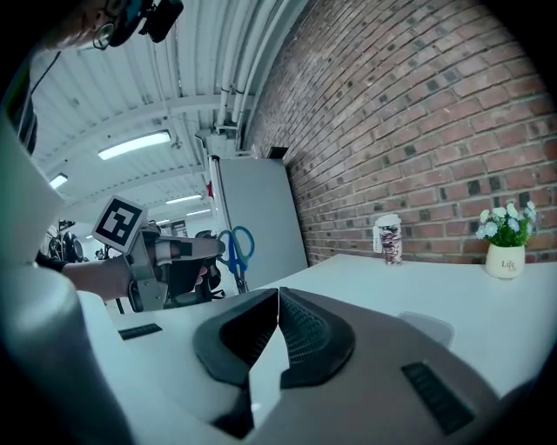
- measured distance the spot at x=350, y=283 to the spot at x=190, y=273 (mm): 454
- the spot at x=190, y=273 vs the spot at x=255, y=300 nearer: spot at x=255, y=300
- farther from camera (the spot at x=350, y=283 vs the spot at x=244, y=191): spot at x=244, y=191
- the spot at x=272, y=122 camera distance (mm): 1078
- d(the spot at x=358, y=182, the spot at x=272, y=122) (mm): 1036
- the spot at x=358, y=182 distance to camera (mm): 541
